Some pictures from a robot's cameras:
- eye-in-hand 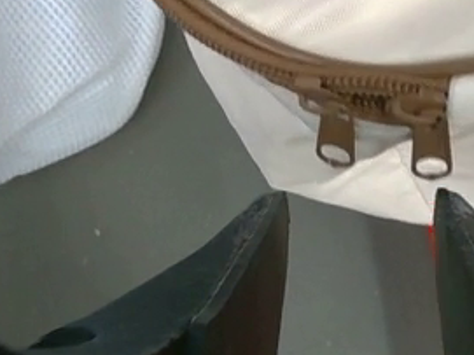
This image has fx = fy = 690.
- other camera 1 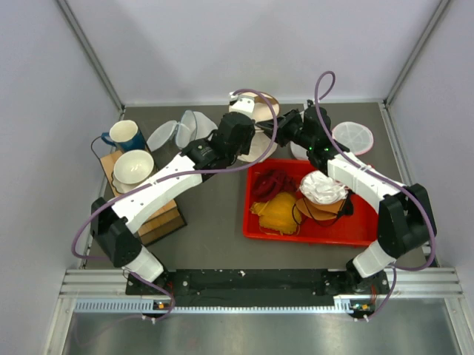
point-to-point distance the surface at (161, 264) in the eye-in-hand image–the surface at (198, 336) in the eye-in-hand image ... 34.8 centimetres
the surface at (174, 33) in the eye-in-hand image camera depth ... 43.9 centimetres
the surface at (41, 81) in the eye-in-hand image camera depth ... 36.7 centimetres
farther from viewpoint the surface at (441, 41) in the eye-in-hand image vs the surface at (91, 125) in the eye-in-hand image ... the surface at (91, 125) in the eye-in-hand image
